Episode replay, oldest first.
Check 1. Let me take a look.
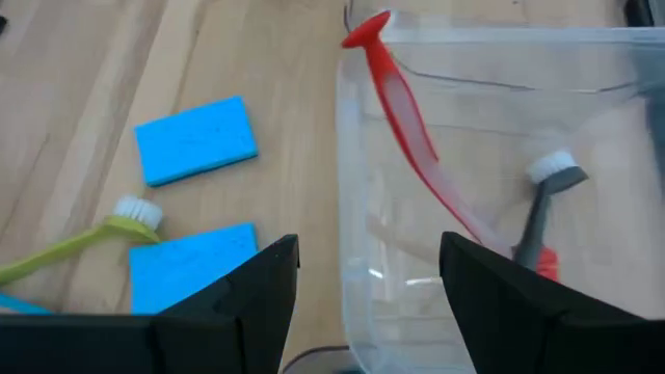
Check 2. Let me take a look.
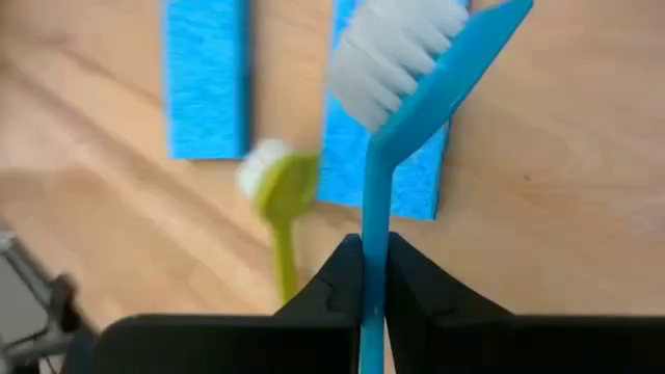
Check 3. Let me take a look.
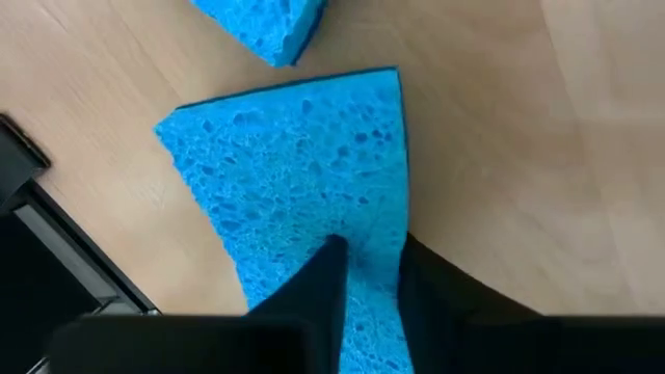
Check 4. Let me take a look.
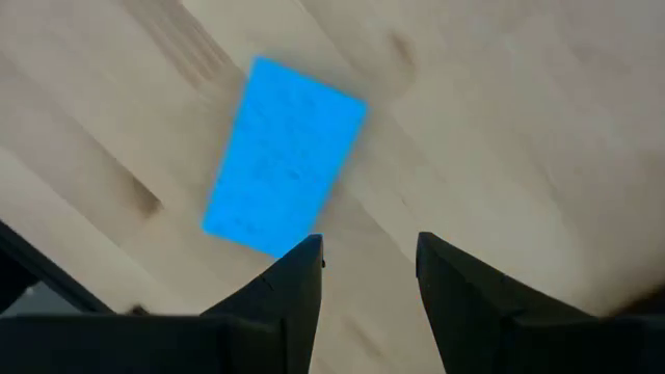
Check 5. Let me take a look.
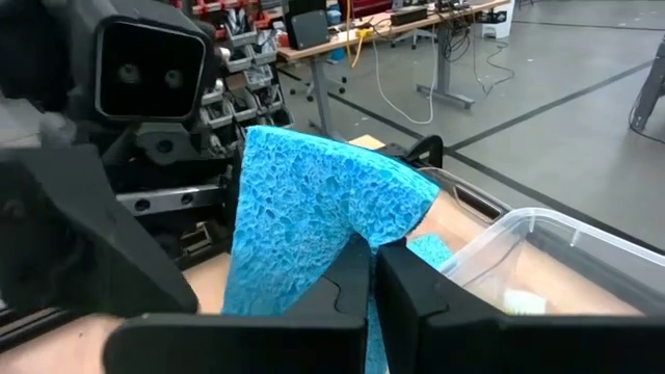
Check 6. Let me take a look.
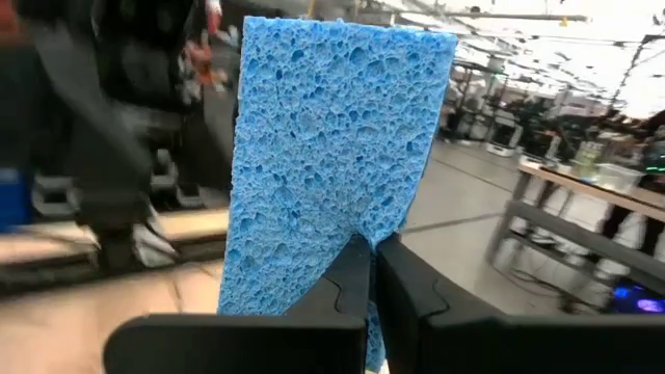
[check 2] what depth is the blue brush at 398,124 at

8.0 centimetres

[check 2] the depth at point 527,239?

14.6 centimetres

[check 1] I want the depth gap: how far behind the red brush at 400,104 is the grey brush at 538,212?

10.3 centimetres

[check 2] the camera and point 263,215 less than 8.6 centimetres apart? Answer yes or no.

No

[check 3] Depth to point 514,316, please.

5.7 centimetres

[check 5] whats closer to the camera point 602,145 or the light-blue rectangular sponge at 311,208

The light-blue rectangular sponge at 311,208

